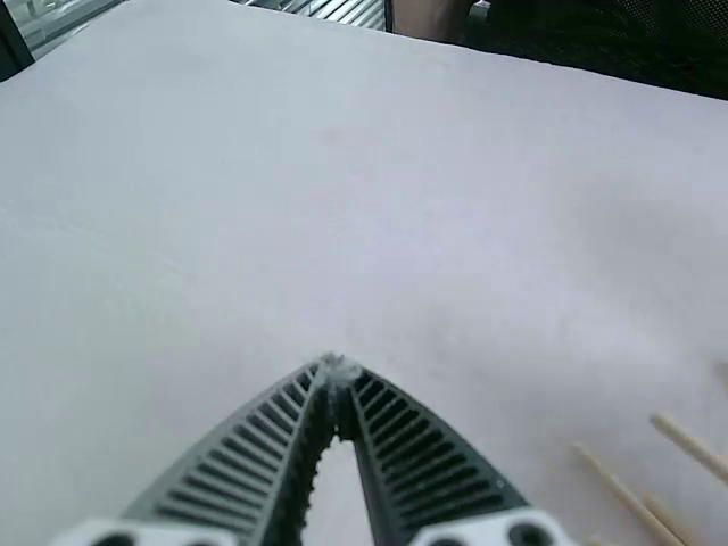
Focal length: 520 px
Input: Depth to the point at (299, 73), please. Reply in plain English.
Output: The point at (299, 73) sits 0.368 m from the camera.
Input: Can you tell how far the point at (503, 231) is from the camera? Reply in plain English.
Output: Measured from the camera, the point at (503, 231) is 0.275 m away.
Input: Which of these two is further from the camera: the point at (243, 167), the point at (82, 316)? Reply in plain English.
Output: As for the point at (243, 167) and the point at (82, 316), the farther away is the point at (243, 167).
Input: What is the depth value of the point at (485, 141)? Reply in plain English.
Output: From the viewpoint of this photo, the point at (485, 141) is 0.320 m away.
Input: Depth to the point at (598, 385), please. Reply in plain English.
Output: The z-distance from the camera to the point at (598, 385) is 0.223 m.
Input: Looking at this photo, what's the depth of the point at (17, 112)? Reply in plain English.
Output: From the viewpoint of this photo, the point at (17, 112) is 0.340 m away.
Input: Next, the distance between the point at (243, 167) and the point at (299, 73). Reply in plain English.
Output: The point at (299, 73) lies at a distance from the point at (243, 167) of about 0.103 m.
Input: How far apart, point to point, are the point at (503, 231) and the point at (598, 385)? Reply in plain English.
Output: The distance from the point at (503, 231) to the point at (598, 385) is 0.091 m.
